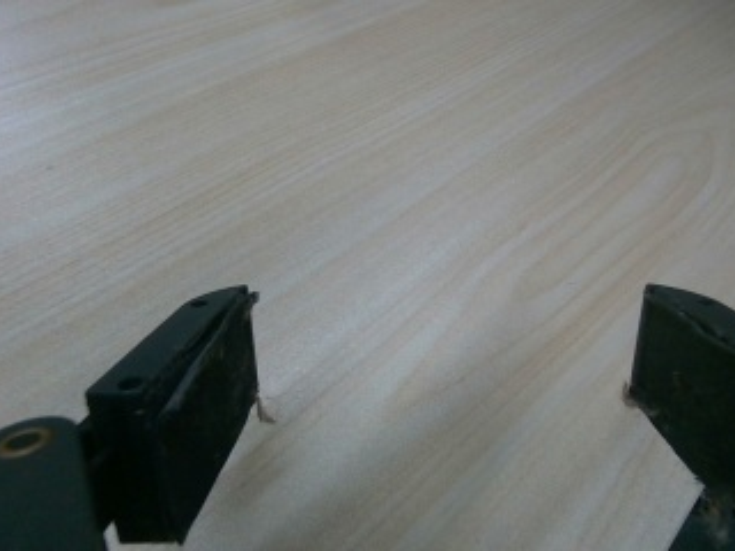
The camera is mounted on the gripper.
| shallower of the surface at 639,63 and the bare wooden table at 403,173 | The bare wooden table at 403,173 |
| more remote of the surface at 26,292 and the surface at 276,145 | The surface at 276,145 |
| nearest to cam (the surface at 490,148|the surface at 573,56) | The surface at 490,148 |
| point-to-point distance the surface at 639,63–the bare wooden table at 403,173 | 14.4 cm |
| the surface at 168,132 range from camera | 16.4 cm |
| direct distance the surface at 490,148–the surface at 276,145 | 7.5 cm |
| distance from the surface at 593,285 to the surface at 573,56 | 12.4 cm |
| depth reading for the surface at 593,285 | 15.1 cm |
